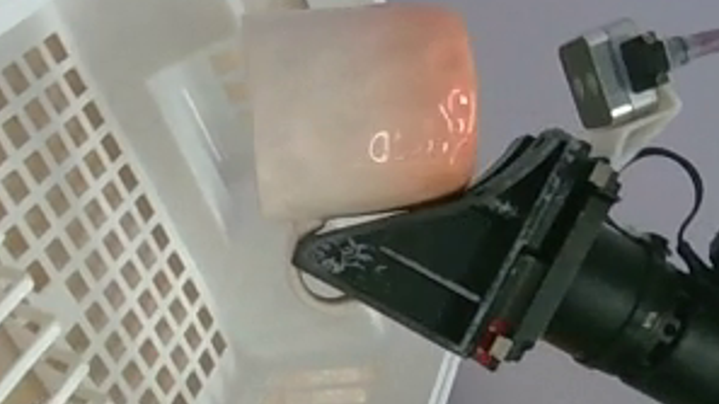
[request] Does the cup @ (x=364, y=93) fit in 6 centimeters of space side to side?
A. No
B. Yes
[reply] A.
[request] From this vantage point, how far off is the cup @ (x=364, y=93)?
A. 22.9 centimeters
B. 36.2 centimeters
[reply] B.
